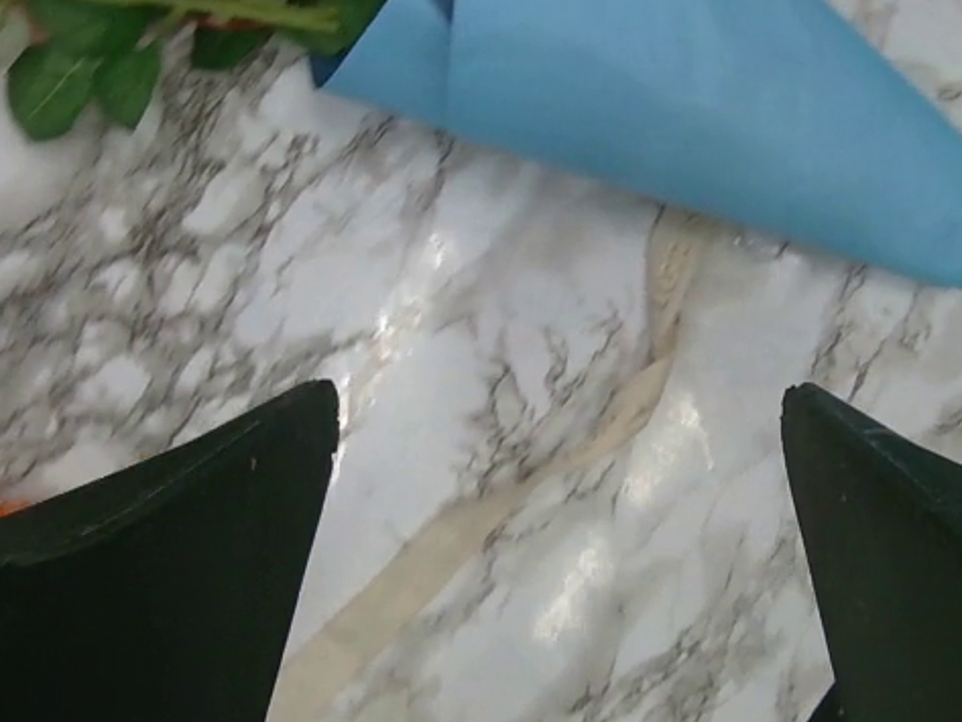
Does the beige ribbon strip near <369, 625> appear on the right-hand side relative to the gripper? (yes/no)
No
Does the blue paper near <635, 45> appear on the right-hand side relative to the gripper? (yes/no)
Yes
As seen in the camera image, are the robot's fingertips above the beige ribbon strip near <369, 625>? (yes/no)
Yes.
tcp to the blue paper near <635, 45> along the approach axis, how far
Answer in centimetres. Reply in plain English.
It's 17.6 cm.
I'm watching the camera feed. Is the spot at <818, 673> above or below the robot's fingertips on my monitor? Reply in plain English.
The spot at <818, 673> appears below the robot's fingertips in the photo.
